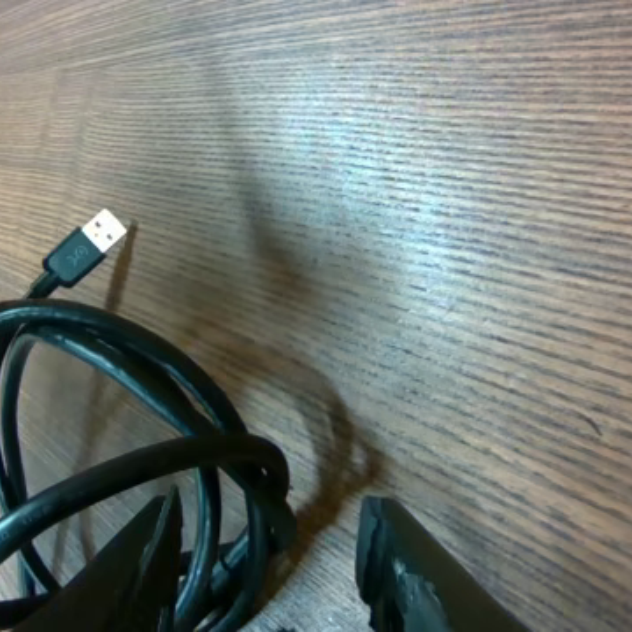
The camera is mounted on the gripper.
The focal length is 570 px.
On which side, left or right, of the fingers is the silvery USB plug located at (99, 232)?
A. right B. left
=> B
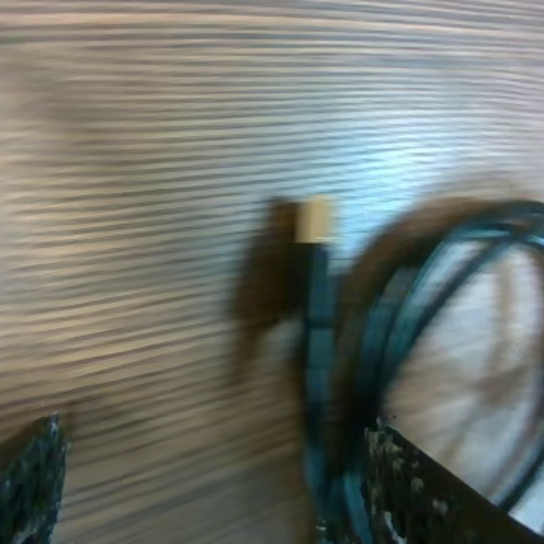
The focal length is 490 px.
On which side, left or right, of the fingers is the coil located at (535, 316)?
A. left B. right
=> B
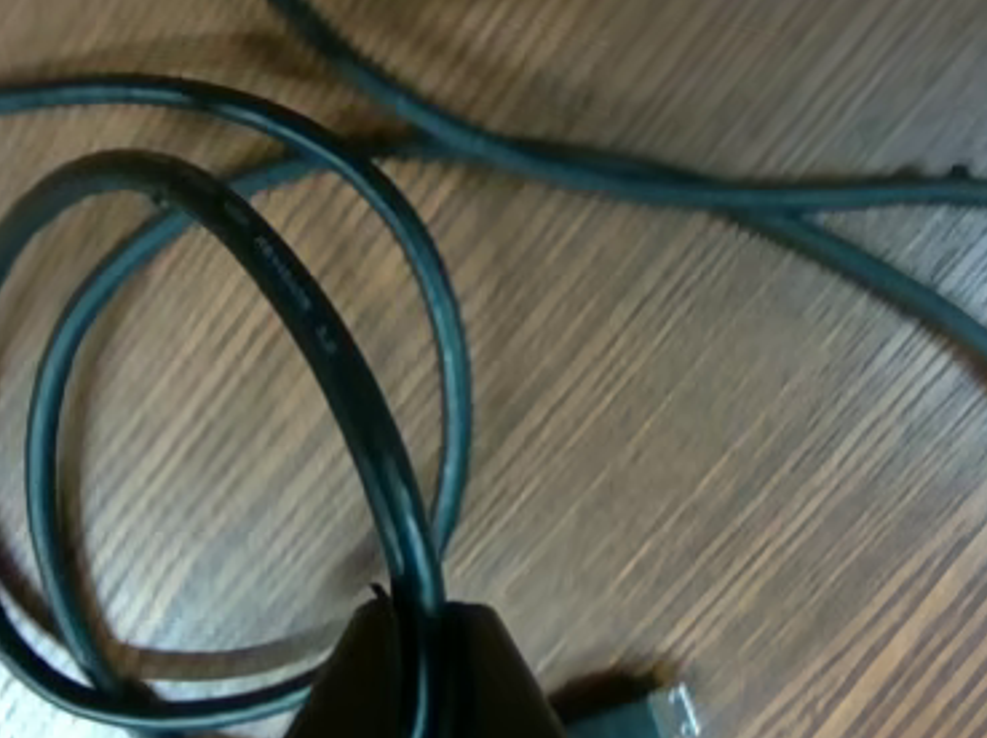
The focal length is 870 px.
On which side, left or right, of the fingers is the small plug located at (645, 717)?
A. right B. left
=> A
